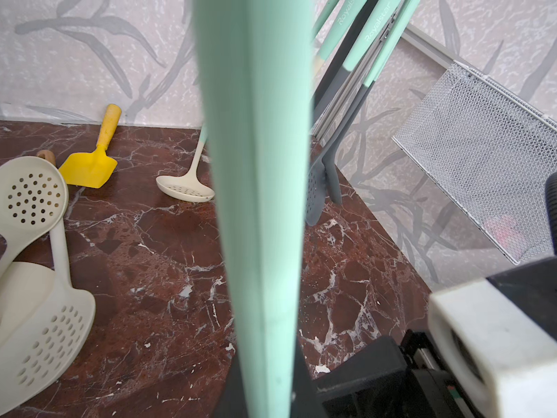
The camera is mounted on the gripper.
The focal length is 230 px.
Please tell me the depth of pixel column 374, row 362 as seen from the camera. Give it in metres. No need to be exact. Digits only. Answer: 0.13
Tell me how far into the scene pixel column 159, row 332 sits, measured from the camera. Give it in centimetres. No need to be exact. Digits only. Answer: 31
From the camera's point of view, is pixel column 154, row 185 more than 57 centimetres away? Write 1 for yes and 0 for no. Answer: 0
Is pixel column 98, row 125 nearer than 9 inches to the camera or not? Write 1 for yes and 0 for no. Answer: 0
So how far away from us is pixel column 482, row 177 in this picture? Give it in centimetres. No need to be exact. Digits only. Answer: 52
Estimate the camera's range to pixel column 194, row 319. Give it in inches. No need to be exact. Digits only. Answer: 13
